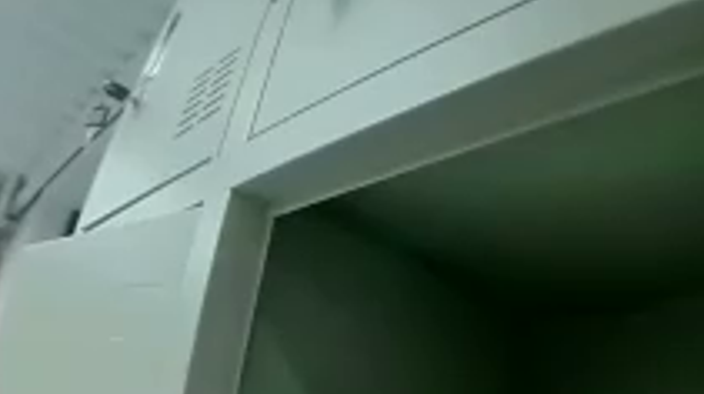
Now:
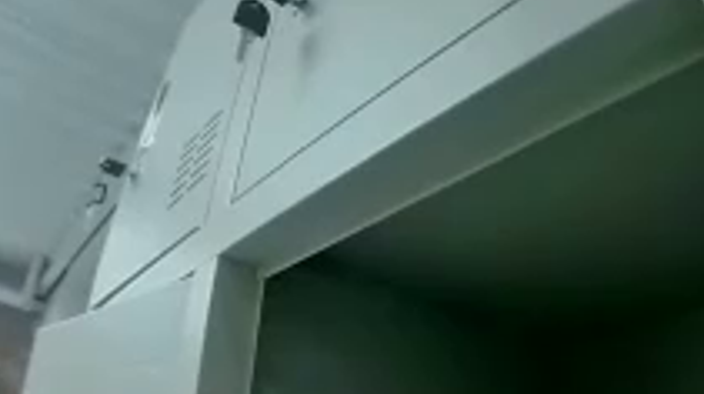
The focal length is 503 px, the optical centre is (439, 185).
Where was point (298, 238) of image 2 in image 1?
[314, 182]
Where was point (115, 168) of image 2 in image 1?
[118, 92]
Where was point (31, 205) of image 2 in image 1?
[12, 122]
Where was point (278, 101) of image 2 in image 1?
[305, 45]
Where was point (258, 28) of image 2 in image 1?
out of view
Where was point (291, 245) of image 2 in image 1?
[306, 187]
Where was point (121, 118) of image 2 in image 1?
[117, 44]
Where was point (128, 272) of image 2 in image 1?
[125, 197]
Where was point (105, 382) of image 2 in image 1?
[97, 304]
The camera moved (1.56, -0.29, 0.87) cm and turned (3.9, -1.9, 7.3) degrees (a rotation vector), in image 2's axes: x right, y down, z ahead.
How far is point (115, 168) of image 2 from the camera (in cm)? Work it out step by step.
Match in image 1: (118, 92)
Lens distortion: too large to triangulate
Depth ≈ 45.9 cm
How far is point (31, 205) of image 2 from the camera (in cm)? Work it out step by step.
Match in image 1: (12, 122)
Lens distortion: too large to triangulate
Depth ≈ 298.0 cm
